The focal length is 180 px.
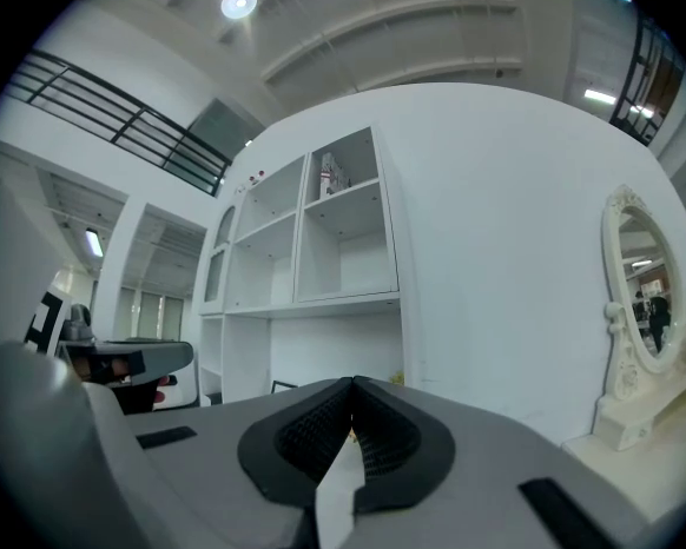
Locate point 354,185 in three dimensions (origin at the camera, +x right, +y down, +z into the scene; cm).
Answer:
(5.1, -43.8, 83.4)

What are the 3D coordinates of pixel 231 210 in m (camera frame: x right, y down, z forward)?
(-0.616, -0.360, 0.889)

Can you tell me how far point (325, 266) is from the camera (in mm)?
628

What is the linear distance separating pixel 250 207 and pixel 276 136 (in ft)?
4.926

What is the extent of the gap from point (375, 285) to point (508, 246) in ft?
1.585

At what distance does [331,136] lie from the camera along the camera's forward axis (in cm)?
110.8

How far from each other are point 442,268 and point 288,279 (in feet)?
2.236

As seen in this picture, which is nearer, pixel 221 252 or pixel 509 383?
pixel 509 383

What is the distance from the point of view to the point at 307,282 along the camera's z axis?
1.709 feet

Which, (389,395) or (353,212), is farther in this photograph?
(353,212)

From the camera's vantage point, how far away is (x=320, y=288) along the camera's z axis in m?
0.575

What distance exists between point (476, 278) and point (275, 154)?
6.065 feet

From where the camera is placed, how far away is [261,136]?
207.3 centimetres

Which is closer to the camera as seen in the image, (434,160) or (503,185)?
(503,185)

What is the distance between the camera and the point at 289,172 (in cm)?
77.5

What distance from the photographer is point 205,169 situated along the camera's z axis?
2.085 m

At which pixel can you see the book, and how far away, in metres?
(330, 171), 0.599 metres

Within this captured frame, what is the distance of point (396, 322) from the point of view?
567 mm
